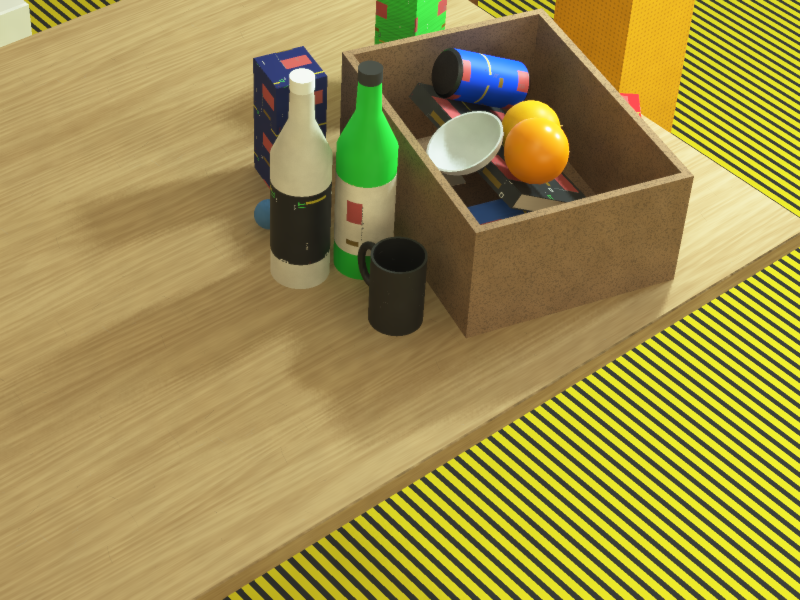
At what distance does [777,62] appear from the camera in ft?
14.22

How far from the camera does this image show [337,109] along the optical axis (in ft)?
8.43

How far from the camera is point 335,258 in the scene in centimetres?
230.6

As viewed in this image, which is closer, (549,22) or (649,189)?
(649,189)

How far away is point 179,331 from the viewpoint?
221.3cm

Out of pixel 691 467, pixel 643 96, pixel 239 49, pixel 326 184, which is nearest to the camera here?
pixel 326 184

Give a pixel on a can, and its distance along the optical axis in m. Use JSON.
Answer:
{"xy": [480, 79], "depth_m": 2.358}

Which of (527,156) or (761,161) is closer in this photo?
(527,156)

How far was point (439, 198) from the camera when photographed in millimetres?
2191

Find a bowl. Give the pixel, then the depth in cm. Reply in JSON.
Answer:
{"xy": [466, 143], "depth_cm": 230.7}

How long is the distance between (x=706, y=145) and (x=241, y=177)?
73.87 inches

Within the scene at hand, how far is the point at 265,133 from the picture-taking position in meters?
2.38

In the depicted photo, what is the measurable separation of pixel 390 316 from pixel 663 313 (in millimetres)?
353

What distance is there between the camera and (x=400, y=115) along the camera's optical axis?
2.48m

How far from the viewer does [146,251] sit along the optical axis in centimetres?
232.1

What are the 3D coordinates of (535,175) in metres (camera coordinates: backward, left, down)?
(-2.234, -0.168, -0.155)

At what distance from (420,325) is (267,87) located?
1.223 ft

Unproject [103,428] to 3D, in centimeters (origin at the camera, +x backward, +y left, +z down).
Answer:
(-208.5, 34.4, 14.9)

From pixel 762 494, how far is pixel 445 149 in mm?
1278
